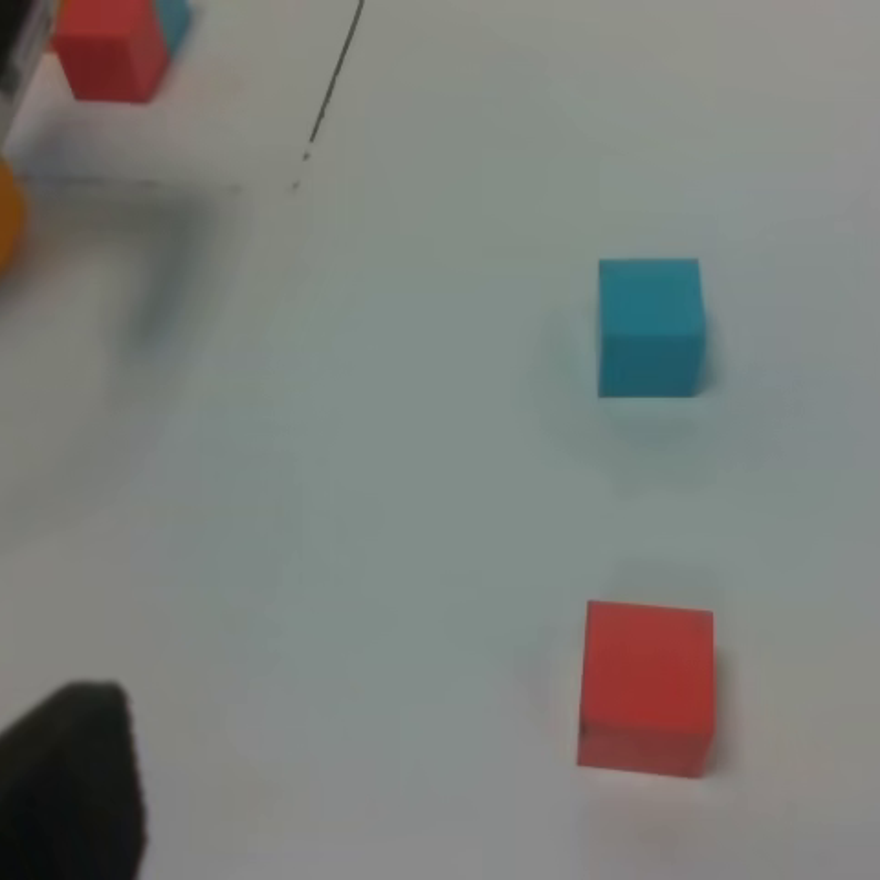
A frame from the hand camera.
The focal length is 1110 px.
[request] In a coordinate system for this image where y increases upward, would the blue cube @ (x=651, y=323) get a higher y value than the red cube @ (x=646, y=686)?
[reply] yes
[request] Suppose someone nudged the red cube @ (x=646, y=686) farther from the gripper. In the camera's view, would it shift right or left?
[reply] right
